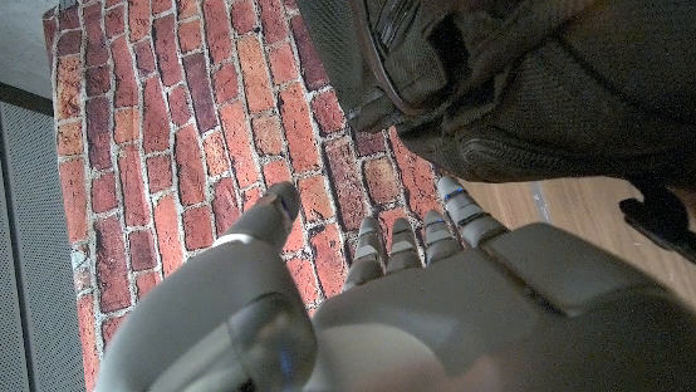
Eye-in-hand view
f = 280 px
<question>Compare the depth of pixel column 63, row 224 and pixel column 258, row 58; which is closer to the camera? Answer in a sentence.</question>
<answer>Comparing pixel column 63, row 224 and pixel column 258, row 58, the smaller distance from the camera belongs to pixel column 258, row 58.</answer>
<question>How long would a straight line from pixel column 175, row 89 to pixel column 612, row 140 be? Answer in a sentence.</question>
<answer>Pixel column 612, row 140 lies at a distance from pixel column 175, row 89 of about 80.8 centimeters.</answer>
<question>How far is pixel column 612, row 140 from where the picture was taken? Answer in a sentence.</question>
<answer>Pixel column 612, row 140 appears at a camera distance of 7.7 centimeters.</answer>
<question>How far does pixel column 256, row 70 lie from the point of view of this shot? Answer in a sentence.</question>
<answer>In this image, the depth of pixel column 256, row 70 is roughly 64.3 centimeters.</answer>
